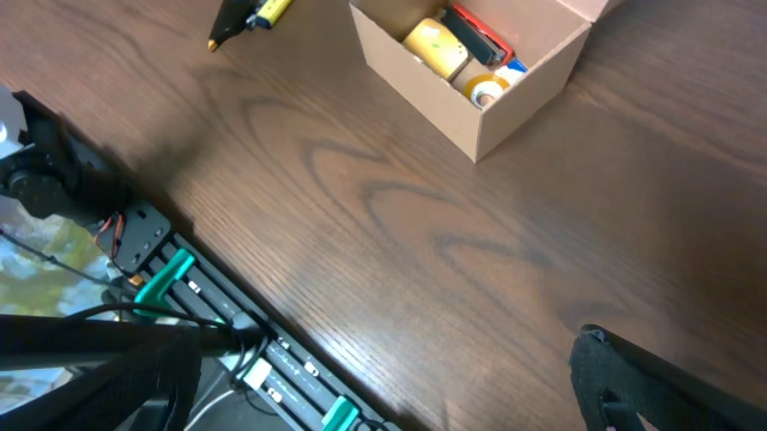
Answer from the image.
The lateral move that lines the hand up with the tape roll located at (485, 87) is 114 mm right.
